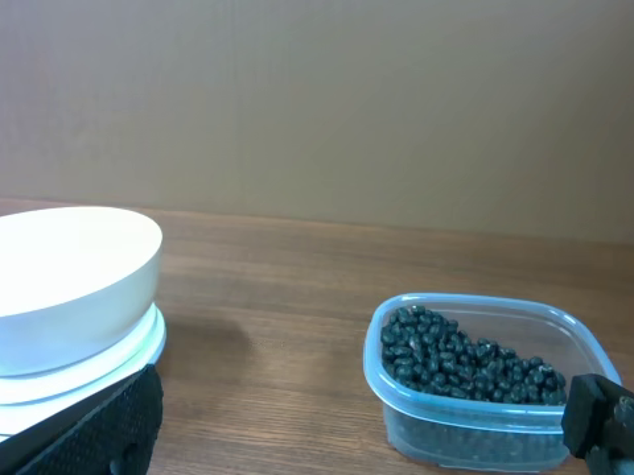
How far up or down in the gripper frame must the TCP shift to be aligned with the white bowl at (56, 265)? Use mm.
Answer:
106 down
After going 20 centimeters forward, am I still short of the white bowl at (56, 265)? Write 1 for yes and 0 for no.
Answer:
1
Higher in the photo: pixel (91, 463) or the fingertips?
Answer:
the fingertips
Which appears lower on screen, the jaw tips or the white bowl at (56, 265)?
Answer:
the jaw tips
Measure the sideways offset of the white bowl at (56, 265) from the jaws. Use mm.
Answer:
277 to the left
